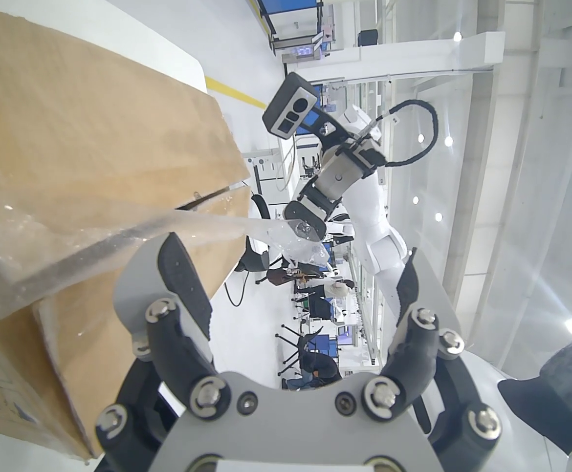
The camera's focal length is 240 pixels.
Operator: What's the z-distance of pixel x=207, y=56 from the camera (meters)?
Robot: It's 2.095 meters away.
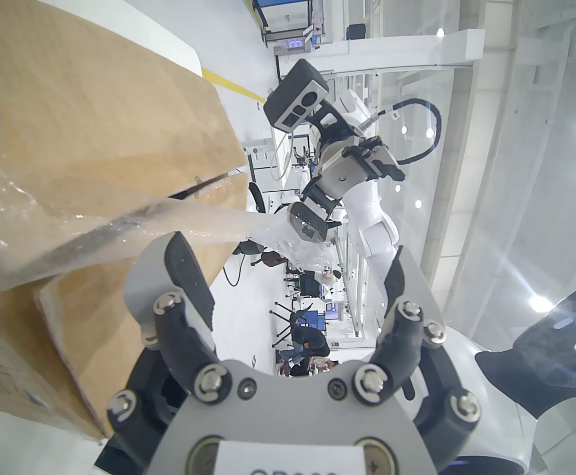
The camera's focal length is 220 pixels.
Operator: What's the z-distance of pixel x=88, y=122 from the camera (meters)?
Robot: It's 0.105 meters away.
